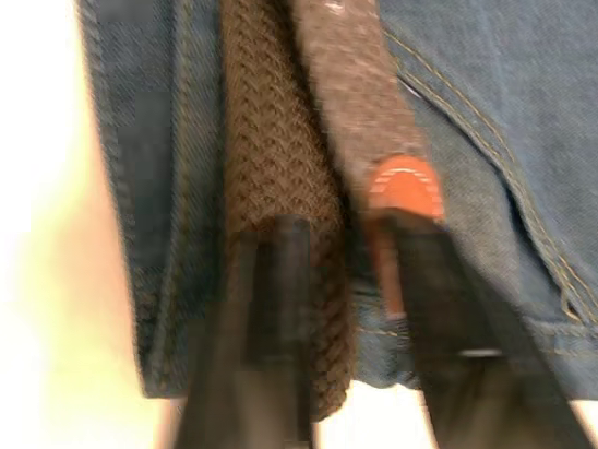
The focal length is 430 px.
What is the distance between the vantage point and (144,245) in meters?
0.12

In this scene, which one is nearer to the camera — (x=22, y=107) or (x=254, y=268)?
(x=254, y=268)

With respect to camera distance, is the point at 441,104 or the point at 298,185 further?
the point at 441,104

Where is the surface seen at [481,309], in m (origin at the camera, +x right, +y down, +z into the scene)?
(0.028, 0.013, 0.064)

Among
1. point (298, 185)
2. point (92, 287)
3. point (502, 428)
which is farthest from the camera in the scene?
point (92, 287)

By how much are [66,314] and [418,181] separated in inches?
4.28

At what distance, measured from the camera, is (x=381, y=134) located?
0.10 metres

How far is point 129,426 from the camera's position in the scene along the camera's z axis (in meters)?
0.13

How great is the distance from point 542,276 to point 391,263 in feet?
0.31

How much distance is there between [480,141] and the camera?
0.14 m

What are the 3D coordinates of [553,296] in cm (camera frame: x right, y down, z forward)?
(8.9, 2.5, 14.8)

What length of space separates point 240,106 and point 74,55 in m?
0.07

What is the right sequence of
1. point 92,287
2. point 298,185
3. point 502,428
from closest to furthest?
point 502,428 → point 298,185 → point 92,287

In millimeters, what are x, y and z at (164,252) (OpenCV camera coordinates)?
(-38, 8, 124)

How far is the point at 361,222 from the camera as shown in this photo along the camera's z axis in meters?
0.10

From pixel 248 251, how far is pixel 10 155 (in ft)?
0.32

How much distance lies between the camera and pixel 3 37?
5.24 inches

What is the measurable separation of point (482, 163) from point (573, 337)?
68mm

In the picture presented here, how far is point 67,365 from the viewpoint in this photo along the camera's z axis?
0.13 m

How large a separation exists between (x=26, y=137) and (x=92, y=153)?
2.0cm

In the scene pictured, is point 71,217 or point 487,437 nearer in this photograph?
point 487,437

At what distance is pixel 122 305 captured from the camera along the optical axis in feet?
0.43

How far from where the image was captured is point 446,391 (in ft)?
0.21
